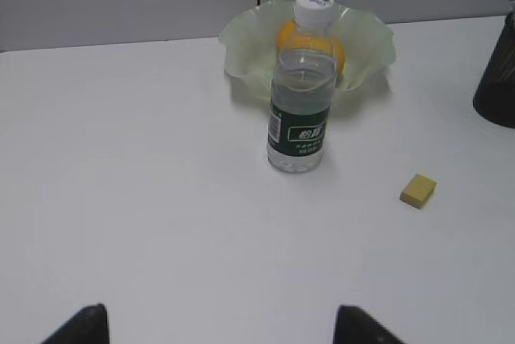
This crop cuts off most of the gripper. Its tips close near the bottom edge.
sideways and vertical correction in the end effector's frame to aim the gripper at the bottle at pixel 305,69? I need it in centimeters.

8.1 cm right and 4.1 cm up.

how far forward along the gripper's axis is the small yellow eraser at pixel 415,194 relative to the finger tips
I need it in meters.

Around 0.331 m.

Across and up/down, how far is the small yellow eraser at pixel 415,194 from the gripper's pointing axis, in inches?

7.6 in right and 2.9 in down.

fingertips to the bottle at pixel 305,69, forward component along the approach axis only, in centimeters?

Around 33.4 cm.

